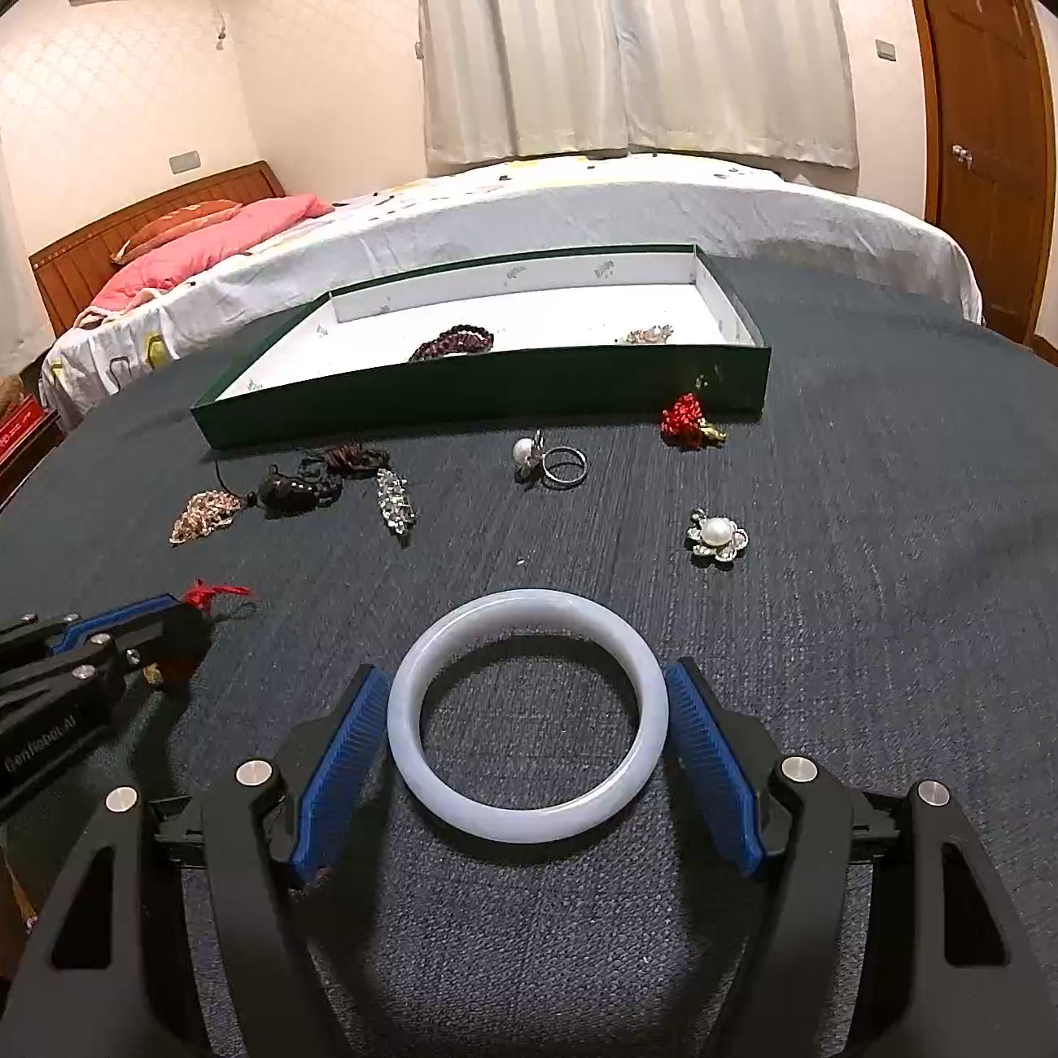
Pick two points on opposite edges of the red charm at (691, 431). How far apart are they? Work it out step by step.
True size ≈ 2.2 cm
Edges: (671, 406), (703, 447)
Size in pixels = sqrt((703 - 671)^2 + (447 - 406)^2) = 52 px
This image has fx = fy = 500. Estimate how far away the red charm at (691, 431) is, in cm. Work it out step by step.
Distance = focal length * true size / size in pixels = 500 * 2.2 / 52 = 21.2 cm
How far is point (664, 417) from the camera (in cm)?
20.9
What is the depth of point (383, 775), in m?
0.12
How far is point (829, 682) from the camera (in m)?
0.12
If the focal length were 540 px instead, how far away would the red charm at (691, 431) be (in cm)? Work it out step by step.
Distance = focal length * true size / size in pixels = 540 * 2.2 / 52 = 22.8 cm
